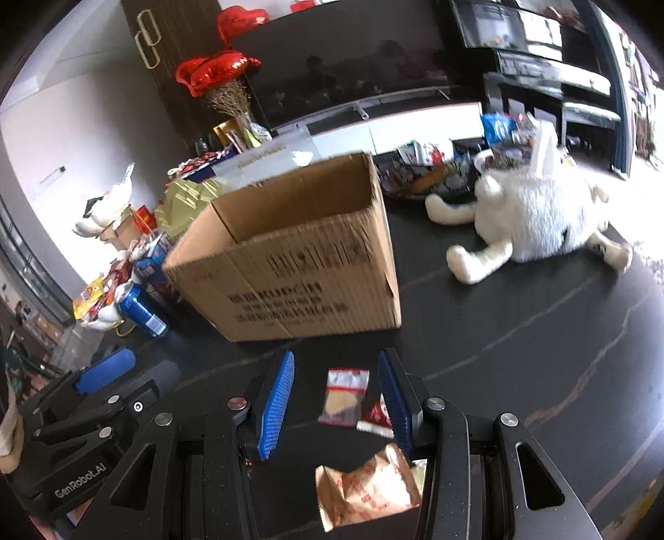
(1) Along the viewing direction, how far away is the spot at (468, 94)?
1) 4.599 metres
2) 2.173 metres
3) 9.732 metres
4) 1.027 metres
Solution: 4) 1.027 metres
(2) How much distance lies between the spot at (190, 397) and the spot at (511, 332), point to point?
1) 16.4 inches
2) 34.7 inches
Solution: 1) 16.4 inches
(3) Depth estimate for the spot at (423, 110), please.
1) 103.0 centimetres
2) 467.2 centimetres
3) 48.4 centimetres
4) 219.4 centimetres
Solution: 1) 103.0 centimetres
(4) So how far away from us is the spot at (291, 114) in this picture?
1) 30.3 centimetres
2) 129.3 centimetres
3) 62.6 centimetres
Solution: 2) 129.3 centimetres
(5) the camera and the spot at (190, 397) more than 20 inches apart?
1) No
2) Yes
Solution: 1) No
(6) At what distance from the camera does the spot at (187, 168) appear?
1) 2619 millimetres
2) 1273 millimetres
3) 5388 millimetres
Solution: 2) 1273 millimetres
